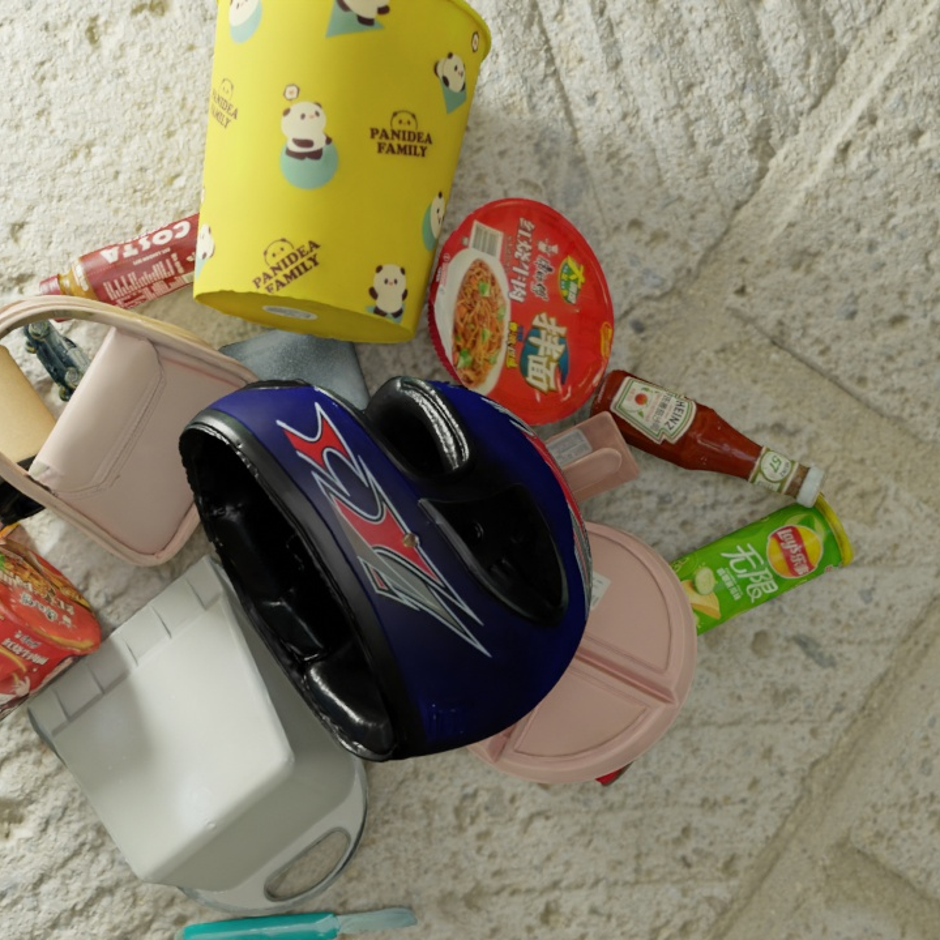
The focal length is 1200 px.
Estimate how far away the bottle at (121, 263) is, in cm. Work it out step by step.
Edge pixels: (38, 290), (197, 233)
Physical size ≈ 14.9 cm
Size in pixels = sqrt((197 - 38)^2 + (290 - 233)^2) = 169 px
Distance = focal length * physical size / size in pixels = 1200 * 14.9 / 169 = 105.8 cm
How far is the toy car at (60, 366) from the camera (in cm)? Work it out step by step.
Edge pixels: (26, 325), (73, 394)
Physical size ≈ 7.3 cm
Size in pixels = sqrt((73 - 26)^2 + (394 - 325)^2) = 83 px
Distance = focal length * physical size / size in pixels = 1200 * 7.3 / 83 = 105.5 cm
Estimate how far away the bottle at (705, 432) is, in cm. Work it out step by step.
Edge pixels: (597, 395), (820, 491)
Physical size ≈ 20.9 cm
Size in pixels = sqrt((820 - 597)^2 + (491 - 395)^2) = 243 px
Distance = focal length * physical size / size in pixels = 1200 * 20.9 / 243 = 103.2 cm
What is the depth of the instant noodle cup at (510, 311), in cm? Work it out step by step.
Edge pixels: (530, 199), (530, 425)
Physical size ≈ 19.3 cm
Size in pixels = 425 - 199 = 226 px
Distance = focal length * physical size / size in pixels = 1200 * 19.3 / 226 = 102.5 cm
